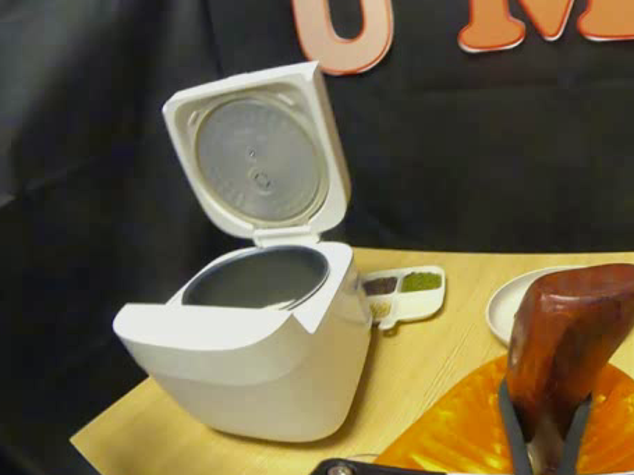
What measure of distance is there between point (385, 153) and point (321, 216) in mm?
331

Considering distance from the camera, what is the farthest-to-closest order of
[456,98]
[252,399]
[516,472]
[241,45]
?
[241,45] > [456,98] > [252,399] > [516,472]

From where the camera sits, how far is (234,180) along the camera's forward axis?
0.593m

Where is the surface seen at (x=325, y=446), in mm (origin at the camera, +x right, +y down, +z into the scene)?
(-22, 255, 445)

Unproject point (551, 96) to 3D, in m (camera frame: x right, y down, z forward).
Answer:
(0.351, -0.246, 0.578)

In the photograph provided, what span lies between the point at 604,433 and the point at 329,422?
1.232ft

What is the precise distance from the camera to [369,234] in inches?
37.64

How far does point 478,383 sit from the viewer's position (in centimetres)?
12.1

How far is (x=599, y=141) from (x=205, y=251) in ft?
3.300

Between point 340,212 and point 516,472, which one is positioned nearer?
point 516,472

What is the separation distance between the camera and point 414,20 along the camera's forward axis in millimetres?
662

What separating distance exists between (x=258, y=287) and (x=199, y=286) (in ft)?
0.271

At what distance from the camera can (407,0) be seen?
654 millimetres

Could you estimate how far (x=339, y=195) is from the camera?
0.526 meters

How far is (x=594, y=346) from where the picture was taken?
0.086 meters

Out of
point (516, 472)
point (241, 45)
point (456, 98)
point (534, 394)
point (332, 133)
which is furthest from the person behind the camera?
point (241, 45)

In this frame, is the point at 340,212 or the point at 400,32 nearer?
the point at 340,212

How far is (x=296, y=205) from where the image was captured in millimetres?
571

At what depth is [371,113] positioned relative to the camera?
0.806 m

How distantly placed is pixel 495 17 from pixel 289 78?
0.374 m

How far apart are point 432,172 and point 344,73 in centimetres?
27.5

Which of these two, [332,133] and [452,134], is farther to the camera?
[452,134]

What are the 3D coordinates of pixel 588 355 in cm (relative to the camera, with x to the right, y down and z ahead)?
(5.9, 3.5, 8.7)
